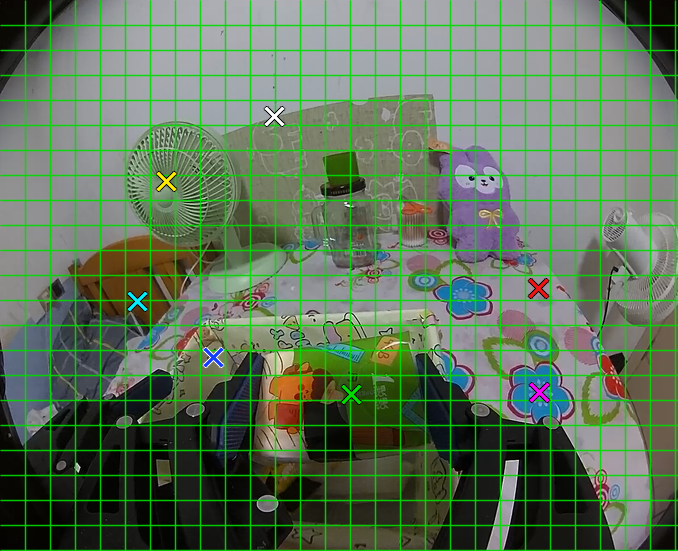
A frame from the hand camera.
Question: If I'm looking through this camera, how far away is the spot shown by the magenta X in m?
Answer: 0.183 m

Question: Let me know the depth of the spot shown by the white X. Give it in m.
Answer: 0.427 m

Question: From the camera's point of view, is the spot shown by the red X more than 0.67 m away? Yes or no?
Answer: No

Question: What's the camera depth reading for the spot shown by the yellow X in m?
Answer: 0.291 m

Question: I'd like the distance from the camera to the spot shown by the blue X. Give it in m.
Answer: 0.211 m

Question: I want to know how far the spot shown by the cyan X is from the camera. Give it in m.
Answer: 0.758 m

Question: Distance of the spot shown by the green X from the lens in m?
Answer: 0.096 m

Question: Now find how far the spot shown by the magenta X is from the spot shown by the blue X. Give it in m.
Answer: 0.312 m

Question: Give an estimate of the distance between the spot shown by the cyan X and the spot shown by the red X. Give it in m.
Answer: 1.127 m

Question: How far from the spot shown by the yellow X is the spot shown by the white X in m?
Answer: 0.262 m

